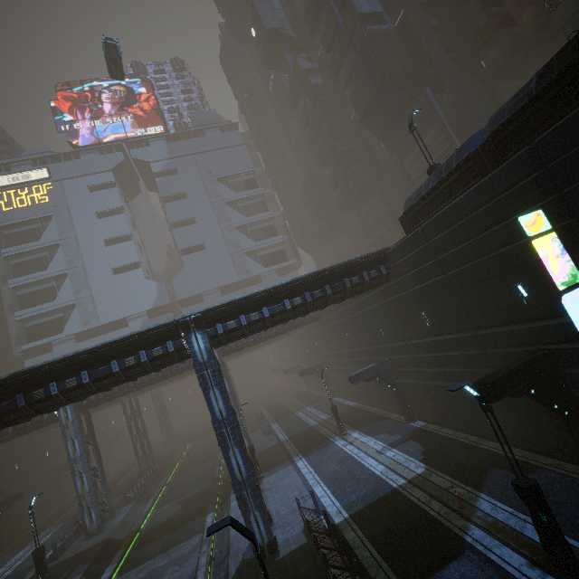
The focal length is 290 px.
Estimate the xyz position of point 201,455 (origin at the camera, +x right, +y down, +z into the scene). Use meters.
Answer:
(-12.59, 23.69, 41.31)

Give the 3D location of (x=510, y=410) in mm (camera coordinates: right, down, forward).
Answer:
(10703, 5844, 14008)

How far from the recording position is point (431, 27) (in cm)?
2753

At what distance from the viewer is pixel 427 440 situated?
18359 mm

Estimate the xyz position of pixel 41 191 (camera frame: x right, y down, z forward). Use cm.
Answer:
(-4713, -1863, 5494)

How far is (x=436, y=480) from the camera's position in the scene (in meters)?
14.2

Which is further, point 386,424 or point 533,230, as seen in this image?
point 386,424

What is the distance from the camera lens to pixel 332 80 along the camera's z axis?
140 ft

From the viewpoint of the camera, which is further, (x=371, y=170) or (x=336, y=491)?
(x=371, y=170)

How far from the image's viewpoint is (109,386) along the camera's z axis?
14.8 metres

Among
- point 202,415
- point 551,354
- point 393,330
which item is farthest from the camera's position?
point 202,415

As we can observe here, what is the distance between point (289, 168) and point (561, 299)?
212ft

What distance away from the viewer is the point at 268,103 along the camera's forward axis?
66.8m

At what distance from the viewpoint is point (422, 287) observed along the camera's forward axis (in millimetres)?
16672

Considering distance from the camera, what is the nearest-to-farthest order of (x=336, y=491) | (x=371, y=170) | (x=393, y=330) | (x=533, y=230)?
(x=533, y=230)
(x=336, y=491)
(x=393, y=330)
(x=371, y=170)

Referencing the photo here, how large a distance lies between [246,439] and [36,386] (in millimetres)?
19184

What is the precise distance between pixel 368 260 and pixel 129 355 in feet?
51.5

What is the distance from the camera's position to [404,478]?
15.4 m

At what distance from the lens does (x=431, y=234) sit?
1476 centimetres

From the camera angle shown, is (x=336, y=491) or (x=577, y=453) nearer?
(x=577, y=453)

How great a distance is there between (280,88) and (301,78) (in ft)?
51.6

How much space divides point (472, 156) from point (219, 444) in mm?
17446

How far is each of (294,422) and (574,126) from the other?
34481 mm
